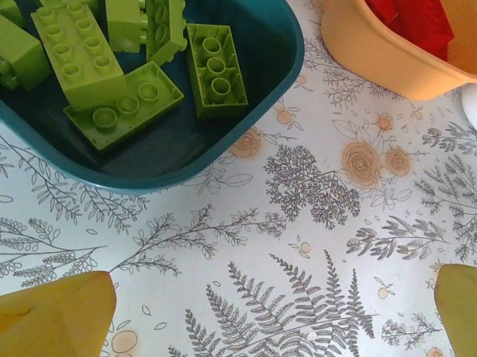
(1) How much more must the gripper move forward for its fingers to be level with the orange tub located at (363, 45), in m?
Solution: 0.206 m
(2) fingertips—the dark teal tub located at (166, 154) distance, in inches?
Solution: 5.6 in
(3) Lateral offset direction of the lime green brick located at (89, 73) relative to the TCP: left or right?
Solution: left
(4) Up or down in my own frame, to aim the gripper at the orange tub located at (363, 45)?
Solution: up
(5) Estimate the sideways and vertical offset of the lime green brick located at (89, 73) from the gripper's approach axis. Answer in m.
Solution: left: 0.098 m, then up: 0.042 m
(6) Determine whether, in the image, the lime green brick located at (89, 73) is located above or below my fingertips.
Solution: above
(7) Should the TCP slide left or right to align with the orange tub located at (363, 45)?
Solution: right
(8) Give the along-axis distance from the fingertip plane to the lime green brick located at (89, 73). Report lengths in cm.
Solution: 10.7 cm
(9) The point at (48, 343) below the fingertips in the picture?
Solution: yes
